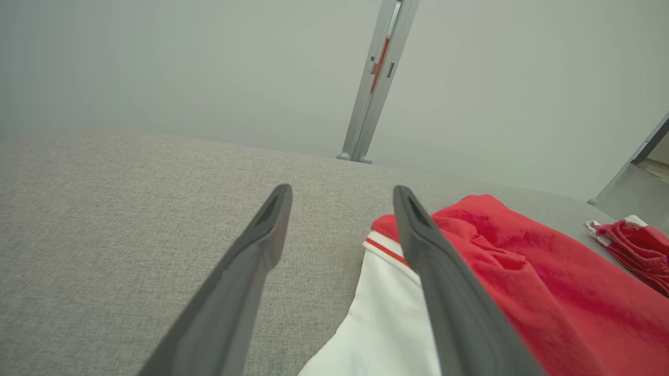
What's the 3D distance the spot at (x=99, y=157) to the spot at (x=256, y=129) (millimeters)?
402 millimeters
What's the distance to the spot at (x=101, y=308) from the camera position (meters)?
0.155 meters
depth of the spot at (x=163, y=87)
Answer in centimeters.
58.5 centimeters
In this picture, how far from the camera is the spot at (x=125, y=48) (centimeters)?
53.3 centimeters
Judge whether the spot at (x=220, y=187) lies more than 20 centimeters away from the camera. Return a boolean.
true
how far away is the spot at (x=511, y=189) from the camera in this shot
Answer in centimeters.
48.3 centimeters
